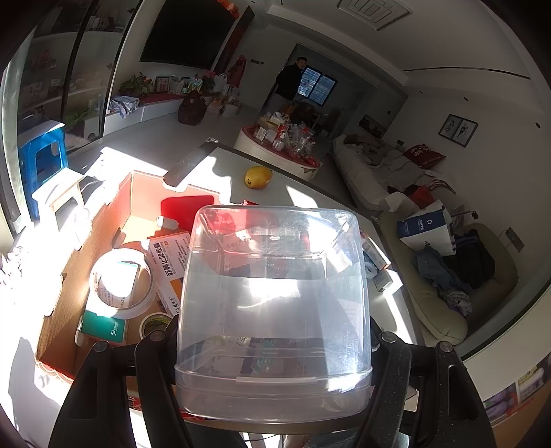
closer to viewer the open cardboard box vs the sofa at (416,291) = The open cardboard box
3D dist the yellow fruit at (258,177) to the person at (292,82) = 322 centimetres
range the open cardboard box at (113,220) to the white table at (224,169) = 37 centimetres
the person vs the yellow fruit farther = The person
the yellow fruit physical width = 6 centimetres
